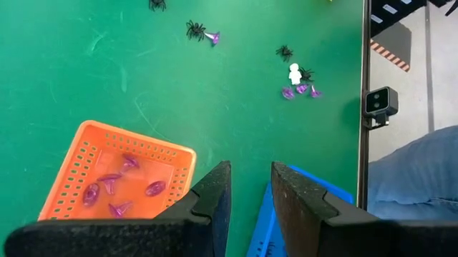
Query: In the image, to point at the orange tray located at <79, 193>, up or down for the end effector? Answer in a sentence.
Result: For pointing at the orange tray located at <79, 193>, the required shift in the wrist image is down.
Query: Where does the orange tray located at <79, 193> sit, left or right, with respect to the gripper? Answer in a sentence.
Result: The lateral correction needed for the orange tray located at <79, 193> is to the left.
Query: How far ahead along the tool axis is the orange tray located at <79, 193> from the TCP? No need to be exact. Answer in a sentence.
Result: Ignoring sideways offset, the orange tray located at <79, 193> is ahead of the fingertips along the tool axis by 4 inches.
